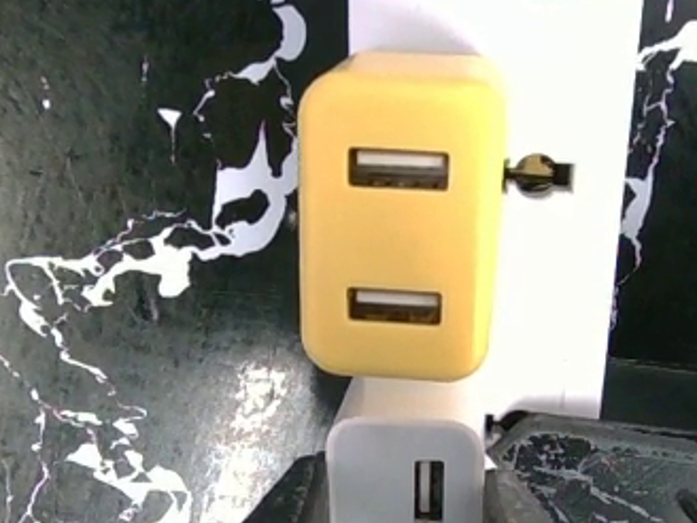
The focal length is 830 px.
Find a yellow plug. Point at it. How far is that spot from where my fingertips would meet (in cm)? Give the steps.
Where the fingertips would meet: pixel (413, 475), depth ≈ 14.9 cm
Yellow plug: pixel (400, 130), depth ≈ 10.0 cm
Ahead = object depth − fingertip depth = 10.0 − 14.9 = -4.9 cm
Right of the fingertips ≈ -0.1 cm
Down from the fingertips ≈ -4.8 cm
Distance = √(ahead² + right² + down²) = √((-4.9)² + (-0.1)² + (-4.8)²) = 6.9 cm
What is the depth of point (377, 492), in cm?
14.2
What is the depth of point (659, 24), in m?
0.186
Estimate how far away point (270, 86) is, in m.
0.165
